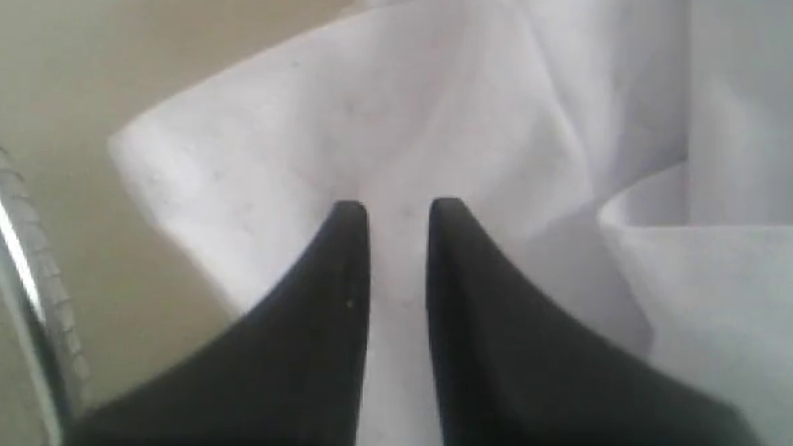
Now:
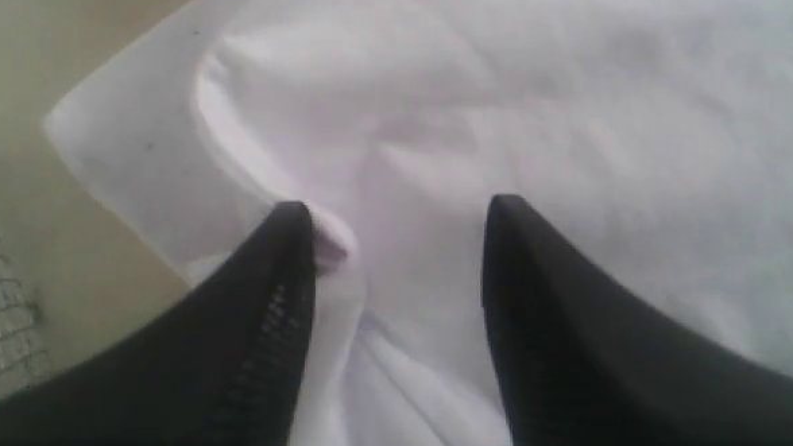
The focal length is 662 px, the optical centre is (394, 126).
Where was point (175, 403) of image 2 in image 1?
on the gripper
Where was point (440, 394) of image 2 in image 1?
hidden
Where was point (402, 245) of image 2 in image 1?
hidden
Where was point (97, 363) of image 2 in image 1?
on the gripper
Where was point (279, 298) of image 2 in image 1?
on the gripper
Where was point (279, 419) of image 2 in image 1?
on the gripper
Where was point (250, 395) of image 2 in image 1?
on the gripper
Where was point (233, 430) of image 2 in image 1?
on the gripper
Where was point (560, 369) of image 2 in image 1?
on the gripper
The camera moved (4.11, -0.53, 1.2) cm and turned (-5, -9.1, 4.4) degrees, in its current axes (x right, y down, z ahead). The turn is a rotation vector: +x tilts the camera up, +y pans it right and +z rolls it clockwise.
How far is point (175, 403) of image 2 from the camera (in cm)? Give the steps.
Match in image 1: it moves with the camera, so can't triangulate
Estimated depth: about 6.2 cm
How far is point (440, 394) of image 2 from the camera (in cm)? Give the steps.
Match in image 1: hidden, so can't triangulate
Estimated depth: about 15.4 cm
